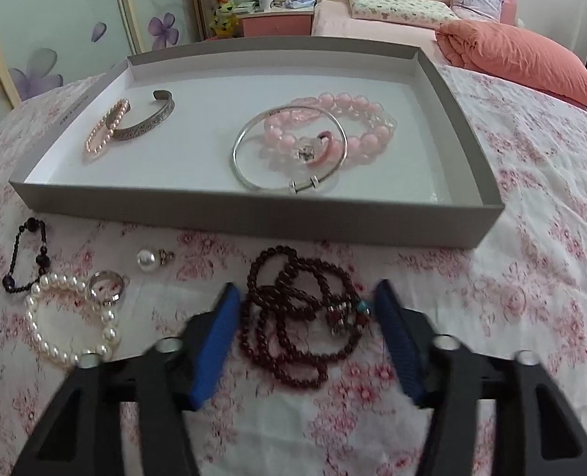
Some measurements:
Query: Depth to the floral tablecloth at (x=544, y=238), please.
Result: 131 mm
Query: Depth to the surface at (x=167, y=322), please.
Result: 123 mm
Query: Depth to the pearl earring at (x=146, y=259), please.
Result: 132 mm
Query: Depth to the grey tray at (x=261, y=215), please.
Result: 126 mm
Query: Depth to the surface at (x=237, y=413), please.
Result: 100 mm
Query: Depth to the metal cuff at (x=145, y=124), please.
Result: 200 mm
